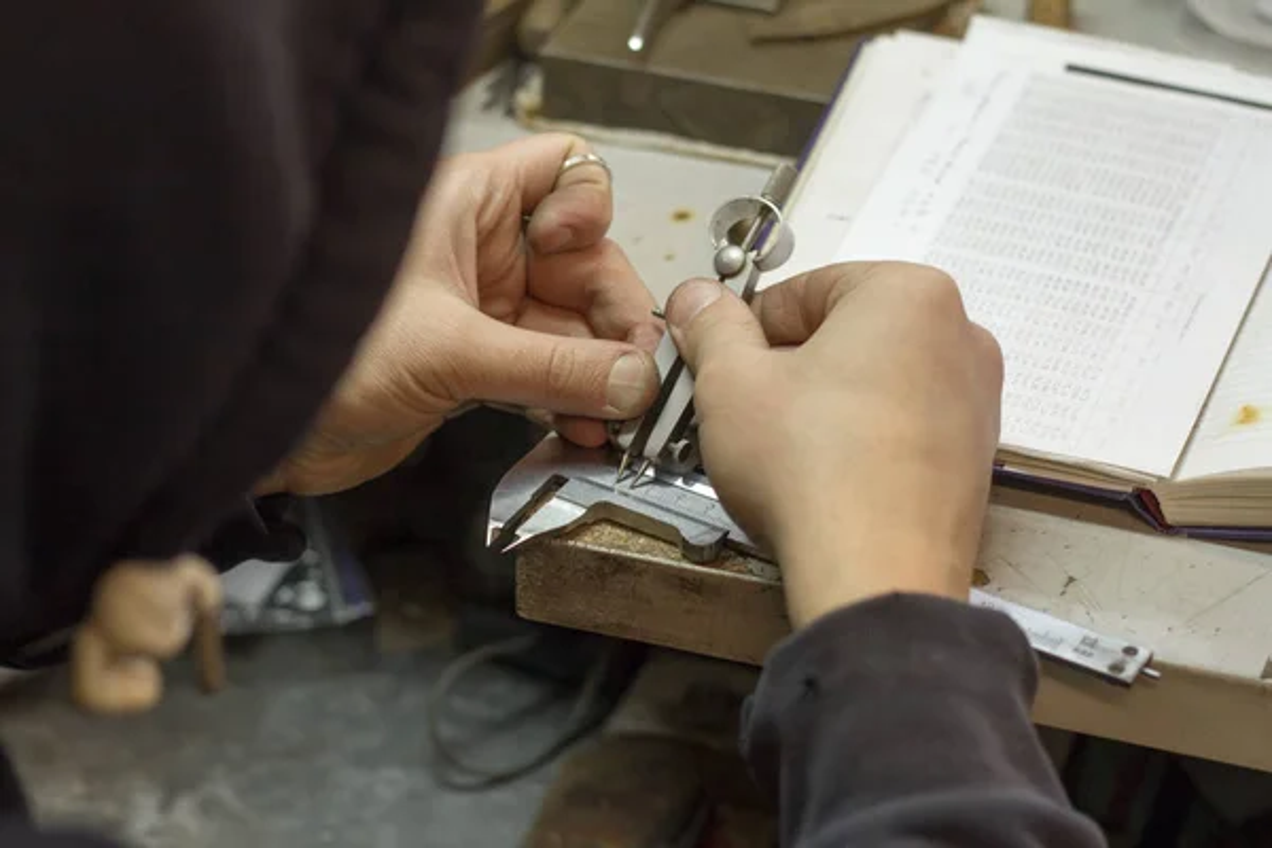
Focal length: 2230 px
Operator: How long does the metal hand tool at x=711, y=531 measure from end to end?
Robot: ~8.7 inches
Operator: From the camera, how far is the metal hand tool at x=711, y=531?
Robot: ~27.9 inches
